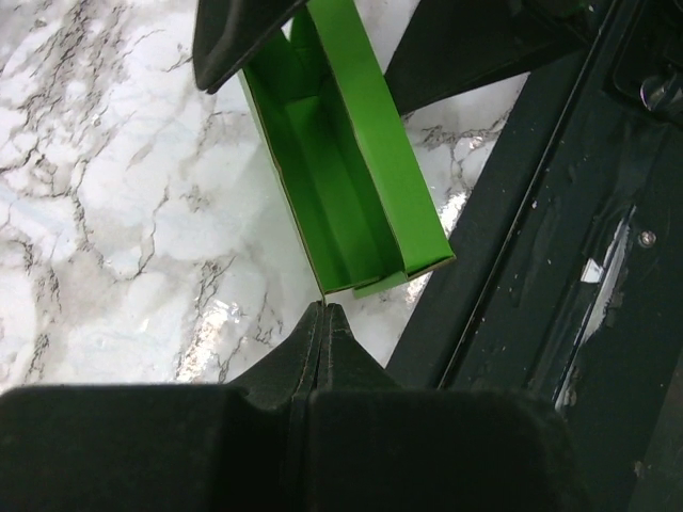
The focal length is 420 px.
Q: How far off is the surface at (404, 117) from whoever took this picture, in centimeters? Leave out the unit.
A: 26.1
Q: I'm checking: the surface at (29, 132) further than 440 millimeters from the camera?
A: No
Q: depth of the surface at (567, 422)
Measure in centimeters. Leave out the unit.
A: 24.3
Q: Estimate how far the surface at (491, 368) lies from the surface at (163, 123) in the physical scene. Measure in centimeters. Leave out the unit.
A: 24.1
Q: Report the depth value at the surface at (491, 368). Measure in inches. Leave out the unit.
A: 9.7
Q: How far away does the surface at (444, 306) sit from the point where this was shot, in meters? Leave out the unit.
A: 0.250
